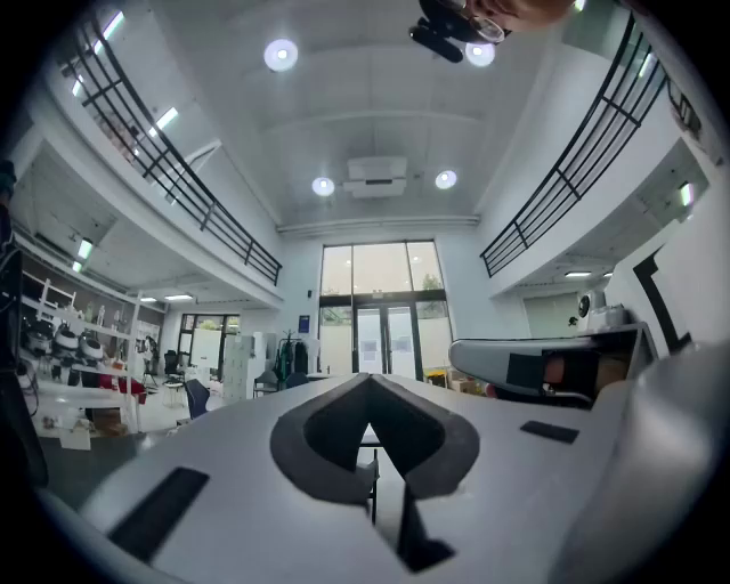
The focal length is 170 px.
[request] How far back from the lens is pixel (394, 244), in meters? A rough figure will do. Number only.
[reply] 5.3
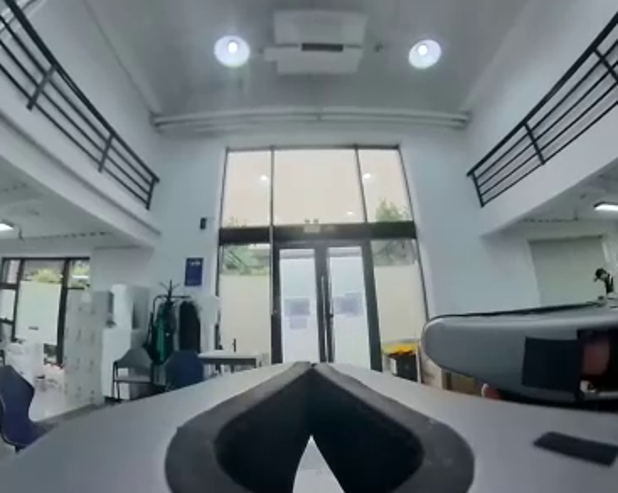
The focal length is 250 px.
[request] How far back from the lens is pixel (477, 196), in meters? A rough figure will do. Number only.
[reply] 4.4
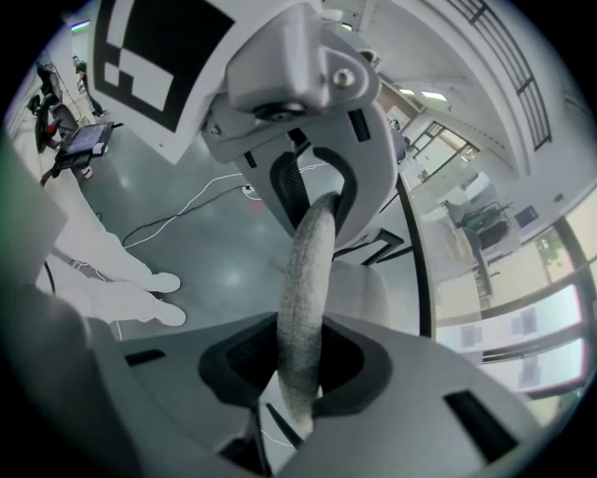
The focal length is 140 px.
[request] How far back from the lens is pixel (308, 177), in meters? A rough figure will do. Number only.
[reply] 1.5
